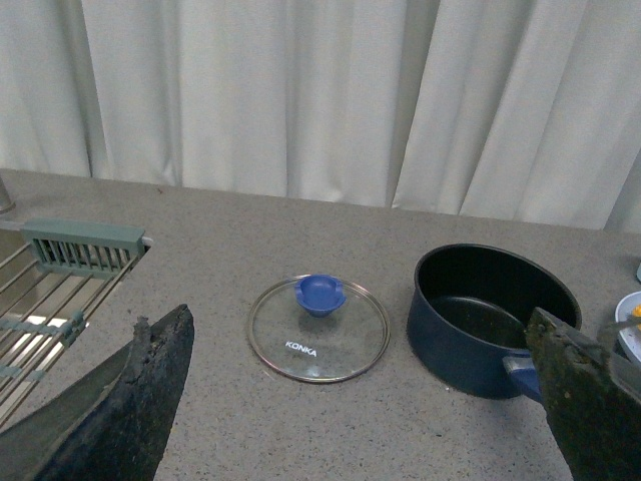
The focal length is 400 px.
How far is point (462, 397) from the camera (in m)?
0.41
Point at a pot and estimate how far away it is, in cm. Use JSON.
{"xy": [477, 295], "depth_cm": 51.6}
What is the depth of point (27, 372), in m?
0.44
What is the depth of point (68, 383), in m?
0.40
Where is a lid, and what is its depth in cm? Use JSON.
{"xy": [312, 345], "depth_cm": 45.4}
